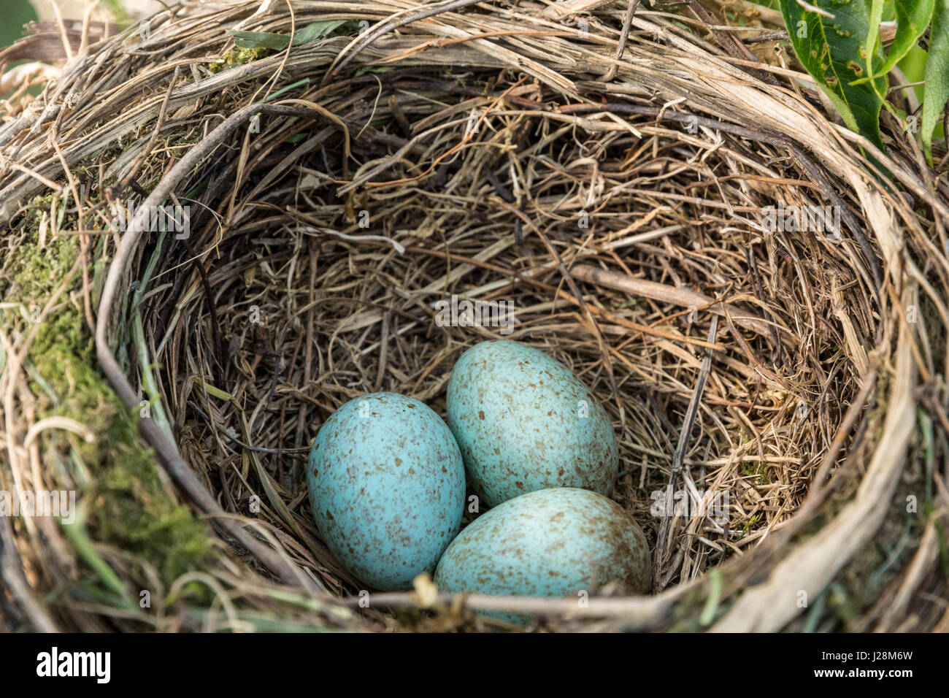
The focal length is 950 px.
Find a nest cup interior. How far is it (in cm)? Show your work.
Position in the image: (521, 251)
Edge pixels: (139, 268), (869, 331)
Size in the image = sqrt((869 - 139)^2 + (331 - 268)^2) = 733 px
True size: about 11.3 cm
Distance = focal length * true size / size in the image = 950 * 11.3 / 733 = 14.6 cm
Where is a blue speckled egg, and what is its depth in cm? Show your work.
Position in the image: (547, 548)
Edge pixels: (439, 563), (645, 539)
Size in the image = sqrt((645 - 439)^2 + (563 - 539)^2) = 207 px
True size: about 2.6 cm
Distance = focal length * true size / size in the image = 950 * 2.6 / 207 = 11.9 cm
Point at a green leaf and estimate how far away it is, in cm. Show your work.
Position in the image: (285, 38)
Edge pixels: (234, 43), (345, 22)
Size in the image = sqrt((345 - 234)^2 + (43 - 22)^2) = 113 px
True size: about 1.6 cm
Distance = focal length * true size / size in the image = 950 * 1.6 / 113 = 13.5 cm
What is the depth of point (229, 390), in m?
0.140
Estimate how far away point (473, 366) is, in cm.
13.8
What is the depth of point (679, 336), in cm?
14.6
